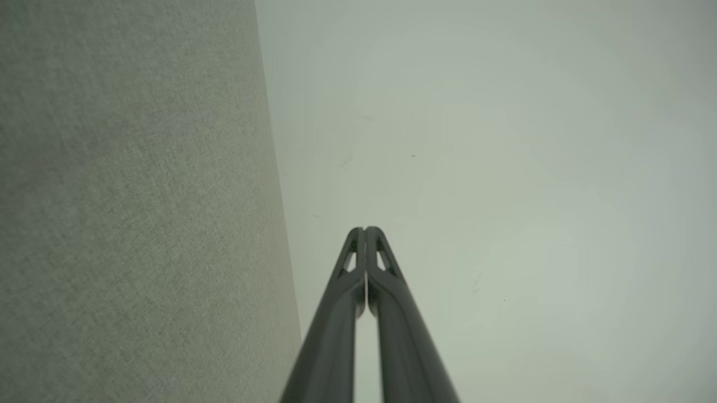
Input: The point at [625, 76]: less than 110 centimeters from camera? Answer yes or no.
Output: yes
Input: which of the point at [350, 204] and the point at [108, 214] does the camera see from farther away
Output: The point at [350, 204] is further away.
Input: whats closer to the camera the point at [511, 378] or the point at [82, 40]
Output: Should be the point at [82, 40].
